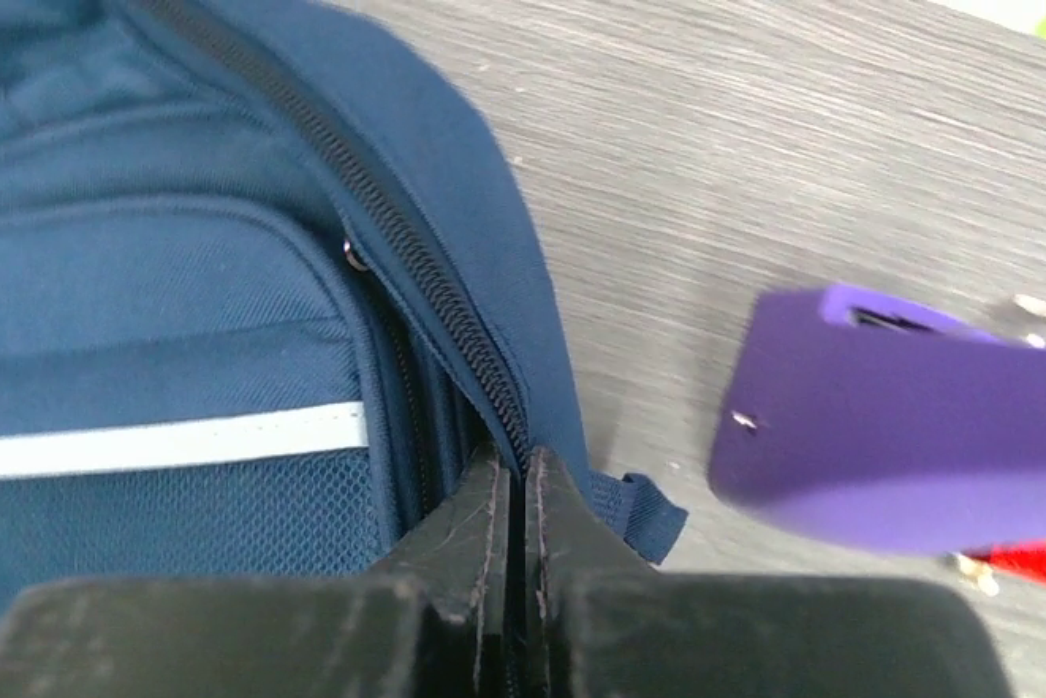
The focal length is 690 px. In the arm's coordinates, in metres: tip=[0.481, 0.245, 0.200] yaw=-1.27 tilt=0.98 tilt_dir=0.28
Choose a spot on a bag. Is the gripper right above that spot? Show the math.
Bag: pixel (97, 317)
Going straight down, the gripper lands at: (513, 453)
Error right in the picture ≈ -0.119 m
Error up in the picture ≈ 0.039 m
Picture right, in the arm's axes = (cos(yaw), sin(yaw)) = (cos(-1.27), sin(-1.27)) = (0.296, -0.955)
Picture up, in the arm's axes = (-sin(yaw), cos(yaw)) = (0.955, 0.296)
Move = error right × picture right + error up × picture up = -0.119 × (0.296, -0.955) + 0.039 × (0.955, 0.296) = (0.002, 0.125) m
New position = tip + move = (0.481, 0.245) + (0.002, 0.125) = (0.483, 0.370) m
Distance to move = √(0.002² + 0.125²) = 0.125 m
Lined up (within 0.02 m)? 0.125 ≥ 0.02, so no
